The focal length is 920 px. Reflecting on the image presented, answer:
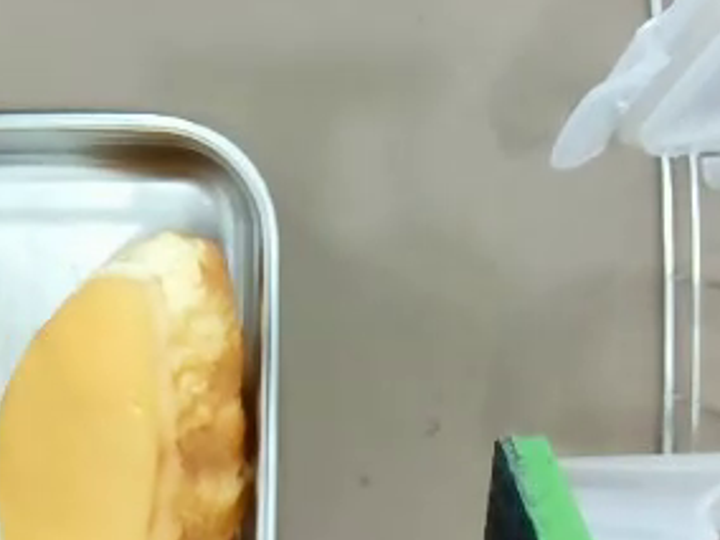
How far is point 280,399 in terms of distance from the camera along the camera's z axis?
0.885 ft

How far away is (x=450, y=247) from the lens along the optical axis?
0.271 metres

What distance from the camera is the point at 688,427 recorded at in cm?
27.5

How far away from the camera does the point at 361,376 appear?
0.888 feet

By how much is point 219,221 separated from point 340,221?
36 millimetres

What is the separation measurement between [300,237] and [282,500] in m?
0.079

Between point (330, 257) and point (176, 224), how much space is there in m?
0.046

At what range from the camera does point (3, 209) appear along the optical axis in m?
0.259

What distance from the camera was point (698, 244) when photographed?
27.5cm

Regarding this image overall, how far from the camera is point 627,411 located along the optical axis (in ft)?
0.899

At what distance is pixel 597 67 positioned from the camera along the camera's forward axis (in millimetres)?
272

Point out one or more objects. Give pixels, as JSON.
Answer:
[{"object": "smooth oval bun", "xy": [122, 450]}]

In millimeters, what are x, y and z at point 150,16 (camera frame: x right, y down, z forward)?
(-62, -77, 266)

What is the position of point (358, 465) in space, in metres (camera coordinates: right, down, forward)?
(0.000, 0.058, 0.271)

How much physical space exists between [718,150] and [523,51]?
0.227 feet
